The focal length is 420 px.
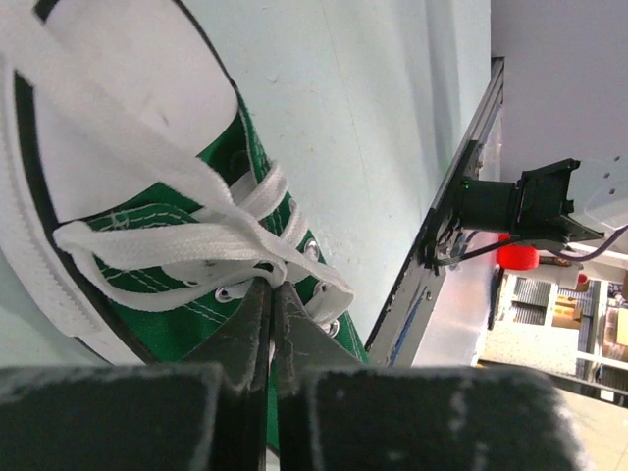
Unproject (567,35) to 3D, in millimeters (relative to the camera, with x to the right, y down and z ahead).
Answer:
(370, -293, 647)

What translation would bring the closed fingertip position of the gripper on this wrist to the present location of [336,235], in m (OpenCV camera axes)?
(0.029, -0.018, 0.146)

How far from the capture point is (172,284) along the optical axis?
13.5 centimetres

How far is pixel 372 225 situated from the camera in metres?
0.348

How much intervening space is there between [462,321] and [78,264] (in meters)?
0.698

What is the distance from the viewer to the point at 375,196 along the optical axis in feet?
1.131

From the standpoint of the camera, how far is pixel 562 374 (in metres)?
3.884

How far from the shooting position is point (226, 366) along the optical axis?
0.241ft

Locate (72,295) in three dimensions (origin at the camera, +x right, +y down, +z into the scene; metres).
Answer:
(-0.071, 0.018, 0.118)

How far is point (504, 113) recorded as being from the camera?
2.524 feet

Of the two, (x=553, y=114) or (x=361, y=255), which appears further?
(x=553, y=114)

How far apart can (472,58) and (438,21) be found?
15.6 centimetres

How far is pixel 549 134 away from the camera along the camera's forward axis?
2.497 feet

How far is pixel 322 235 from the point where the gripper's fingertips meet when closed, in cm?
13.2

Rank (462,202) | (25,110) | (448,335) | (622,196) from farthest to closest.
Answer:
(448,335) → (462,202) → (622,196) → (25,110)

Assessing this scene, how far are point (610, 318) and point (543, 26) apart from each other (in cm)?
414.8

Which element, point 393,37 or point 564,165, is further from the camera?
point 564,165

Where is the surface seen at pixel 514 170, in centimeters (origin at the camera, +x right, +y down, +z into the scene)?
(38.0, -12.4, 83.5)

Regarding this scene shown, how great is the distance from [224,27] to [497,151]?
27.50 inches

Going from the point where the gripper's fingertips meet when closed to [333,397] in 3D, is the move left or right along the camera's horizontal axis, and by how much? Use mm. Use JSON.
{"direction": "right", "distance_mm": 16}

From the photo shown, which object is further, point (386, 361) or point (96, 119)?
point (386, 361)

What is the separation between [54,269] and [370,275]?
275 mm

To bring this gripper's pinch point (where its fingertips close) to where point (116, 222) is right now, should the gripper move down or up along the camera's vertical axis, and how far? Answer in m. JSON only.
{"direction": "up", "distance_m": 0.022}

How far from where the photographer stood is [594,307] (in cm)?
406.7

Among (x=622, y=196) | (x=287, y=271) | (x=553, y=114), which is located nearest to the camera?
(x=287, y=271)

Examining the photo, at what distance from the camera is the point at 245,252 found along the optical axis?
0.127 meters
